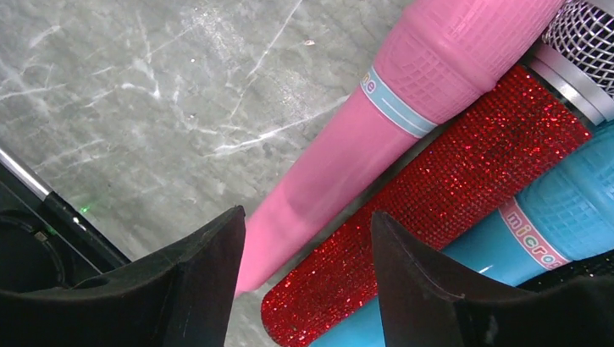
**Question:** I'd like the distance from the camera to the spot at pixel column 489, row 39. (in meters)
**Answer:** 0.119

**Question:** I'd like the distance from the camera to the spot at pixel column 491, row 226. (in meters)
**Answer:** 0.157

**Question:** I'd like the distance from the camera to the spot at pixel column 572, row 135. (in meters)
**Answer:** 0.126

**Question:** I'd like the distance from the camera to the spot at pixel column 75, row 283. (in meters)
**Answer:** 0.276

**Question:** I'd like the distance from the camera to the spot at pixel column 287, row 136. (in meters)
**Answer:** 0.198

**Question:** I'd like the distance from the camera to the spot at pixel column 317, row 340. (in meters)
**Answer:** 0.221

